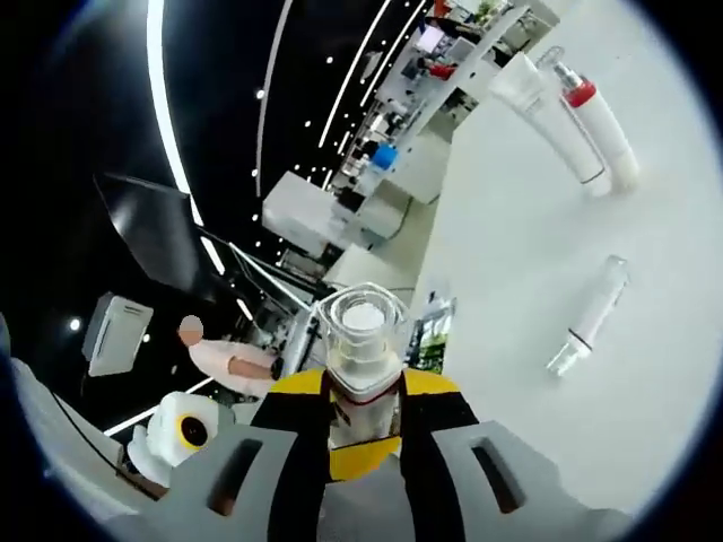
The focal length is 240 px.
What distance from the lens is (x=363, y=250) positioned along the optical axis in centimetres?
211.5

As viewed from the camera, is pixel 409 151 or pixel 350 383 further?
pixel 409 151

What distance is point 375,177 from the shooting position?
10.779 feet

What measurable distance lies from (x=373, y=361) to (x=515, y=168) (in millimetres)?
468

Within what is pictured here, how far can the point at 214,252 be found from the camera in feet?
11.49

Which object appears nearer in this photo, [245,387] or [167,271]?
[167,271]

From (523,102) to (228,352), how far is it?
5.212 ft

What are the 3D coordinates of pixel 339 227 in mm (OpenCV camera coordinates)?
(-469, -762, 4678)

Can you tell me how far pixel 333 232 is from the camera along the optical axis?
15.225 feet

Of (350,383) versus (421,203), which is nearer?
(350,383)

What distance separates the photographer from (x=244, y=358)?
1.23m

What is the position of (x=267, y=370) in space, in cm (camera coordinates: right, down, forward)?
(-56.7, 62.1, 123.3)

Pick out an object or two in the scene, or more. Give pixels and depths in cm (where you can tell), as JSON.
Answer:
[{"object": "table", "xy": [542, 260], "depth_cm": 23.8}, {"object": "white tube", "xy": [542, 113]}, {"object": "small slim bottle", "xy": [588, 322]}, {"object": "red-collared pump bottle", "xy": [604, 141]}, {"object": "green sachet", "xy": [427, 333], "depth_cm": 40.6}]

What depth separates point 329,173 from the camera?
5561mm

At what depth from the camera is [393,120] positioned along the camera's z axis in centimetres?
500.4

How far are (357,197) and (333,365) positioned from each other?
376.4cm

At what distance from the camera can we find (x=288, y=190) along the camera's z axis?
462.0cm

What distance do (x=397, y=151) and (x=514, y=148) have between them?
280.7cm
